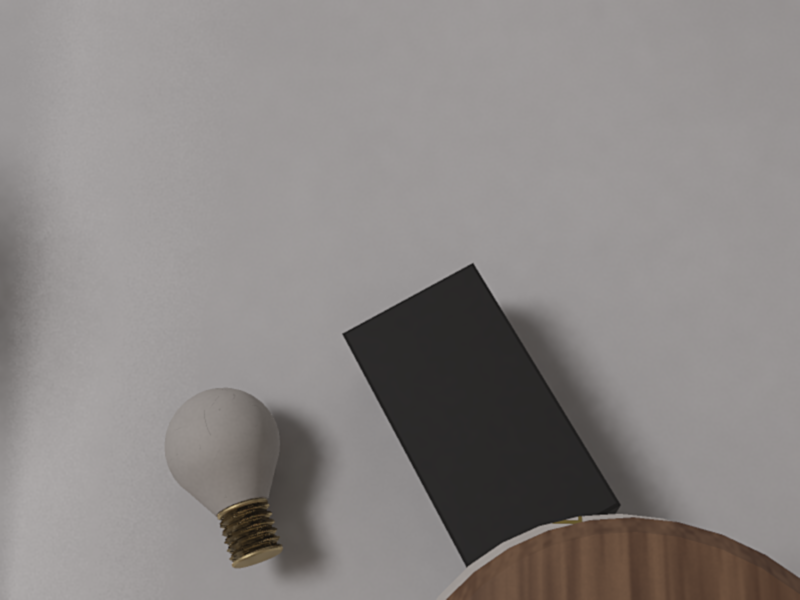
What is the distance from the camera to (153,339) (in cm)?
24.7

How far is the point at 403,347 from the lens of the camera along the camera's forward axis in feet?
0.683

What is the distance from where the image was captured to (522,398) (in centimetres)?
20.1

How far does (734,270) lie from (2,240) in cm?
19.0

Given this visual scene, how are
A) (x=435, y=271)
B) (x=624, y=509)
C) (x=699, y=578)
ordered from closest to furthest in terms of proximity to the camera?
(x=699, y=578) < (x=624, y=509) < (x=435, y=271)

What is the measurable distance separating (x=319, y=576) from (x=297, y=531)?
0.038 ft

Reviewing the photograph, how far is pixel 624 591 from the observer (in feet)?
0.374

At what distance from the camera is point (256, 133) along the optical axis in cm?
26.3

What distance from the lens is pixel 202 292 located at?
9.82 inches

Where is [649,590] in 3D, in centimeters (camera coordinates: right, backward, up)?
(2.9, -11.4, -3.4)

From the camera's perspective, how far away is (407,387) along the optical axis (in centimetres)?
20.5

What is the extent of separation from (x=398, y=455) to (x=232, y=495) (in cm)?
4.1

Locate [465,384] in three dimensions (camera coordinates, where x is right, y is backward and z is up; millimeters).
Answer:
(14, -204, -18)

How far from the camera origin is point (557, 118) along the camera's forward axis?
25.3 centimetres

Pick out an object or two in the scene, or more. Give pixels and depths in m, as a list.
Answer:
- block (476,416): 0.201 m

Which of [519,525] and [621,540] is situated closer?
[621,540]

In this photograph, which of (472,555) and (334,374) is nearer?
(472,555)

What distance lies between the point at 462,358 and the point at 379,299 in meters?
0.043
